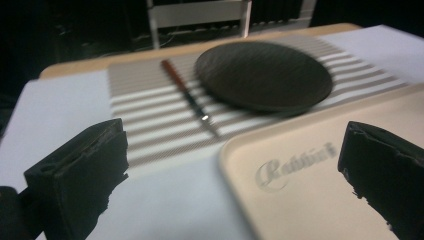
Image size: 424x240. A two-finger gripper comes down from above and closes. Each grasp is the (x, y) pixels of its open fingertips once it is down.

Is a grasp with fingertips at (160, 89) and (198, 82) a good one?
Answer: No

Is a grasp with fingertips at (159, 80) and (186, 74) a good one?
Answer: Yes

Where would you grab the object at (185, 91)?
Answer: [[167, 85], [187, 80]]

